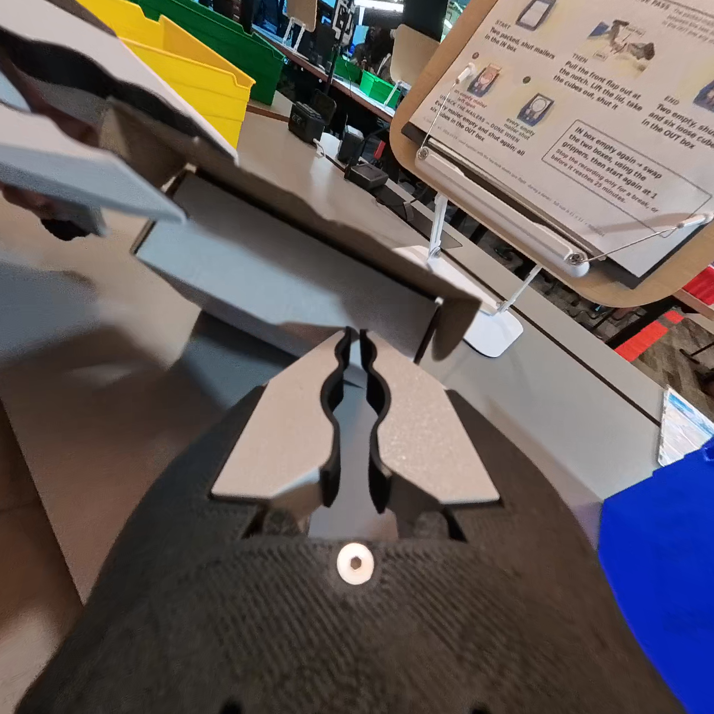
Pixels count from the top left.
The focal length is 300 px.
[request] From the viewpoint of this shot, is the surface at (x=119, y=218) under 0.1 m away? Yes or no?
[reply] no
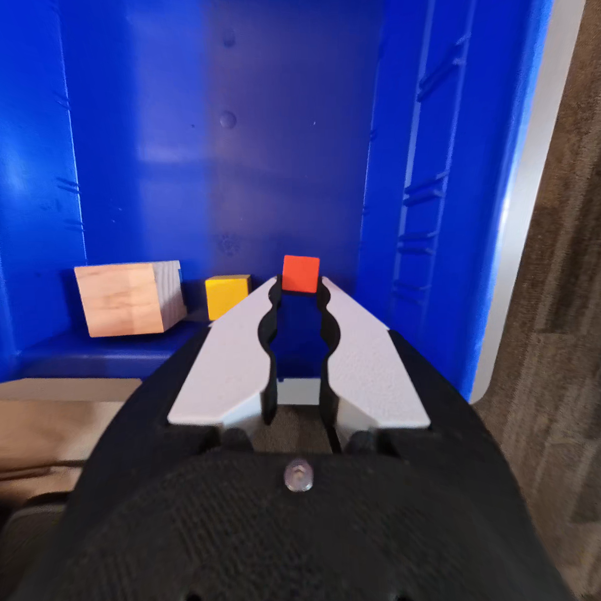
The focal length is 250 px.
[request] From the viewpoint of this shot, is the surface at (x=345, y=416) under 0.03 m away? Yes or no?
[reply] no
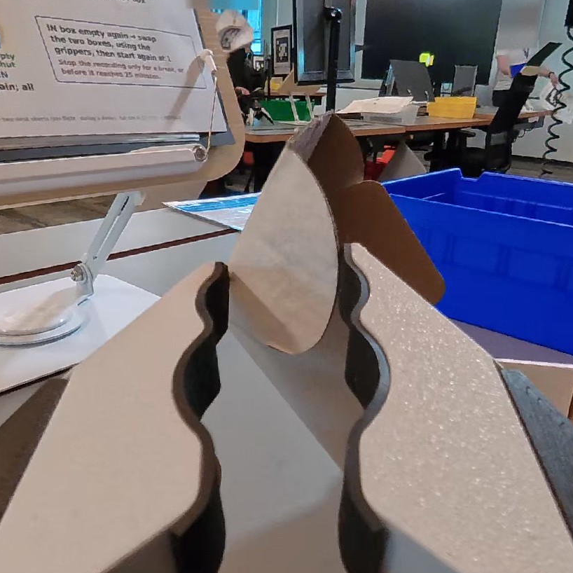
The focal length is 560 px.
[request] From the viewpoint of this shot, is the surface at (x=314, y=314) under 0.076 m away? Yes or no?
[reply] no
